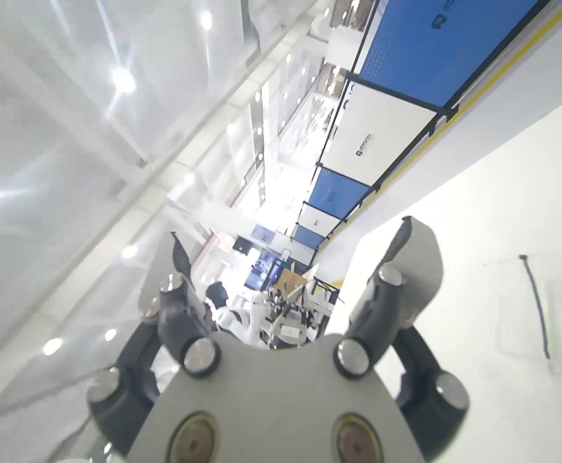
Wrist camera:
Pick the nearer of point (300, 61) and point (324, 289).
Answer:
point (324, 289)
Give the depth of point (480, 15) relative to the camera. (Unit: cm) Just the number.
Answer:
145
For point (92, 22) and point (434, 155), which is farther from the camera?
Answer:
point (92, 22)
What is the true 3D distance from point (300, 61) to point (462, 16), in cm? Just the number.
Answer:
626
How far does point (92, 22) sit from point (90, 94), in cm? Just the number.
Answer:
86
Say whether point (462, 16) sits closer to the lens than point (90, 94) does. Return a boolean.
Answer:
True
